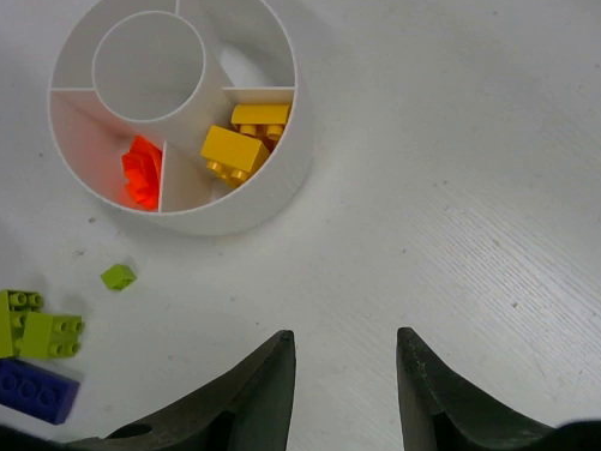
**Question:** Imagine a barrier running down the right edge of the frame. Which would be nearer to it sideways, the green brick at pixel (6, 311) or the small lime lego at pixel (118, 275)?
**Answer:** the small lime lego

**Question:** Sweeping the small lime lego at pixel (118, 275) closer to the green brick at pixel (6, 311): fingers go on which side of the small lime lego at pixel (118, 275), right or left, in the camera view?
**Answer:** right

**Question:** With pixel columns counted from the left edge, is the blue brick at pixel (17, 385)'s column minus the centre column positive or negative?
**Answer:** negative

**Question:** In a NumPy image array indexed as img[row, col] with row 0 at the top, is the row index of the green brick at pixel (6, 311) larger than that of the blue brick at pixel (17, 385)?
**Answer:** no

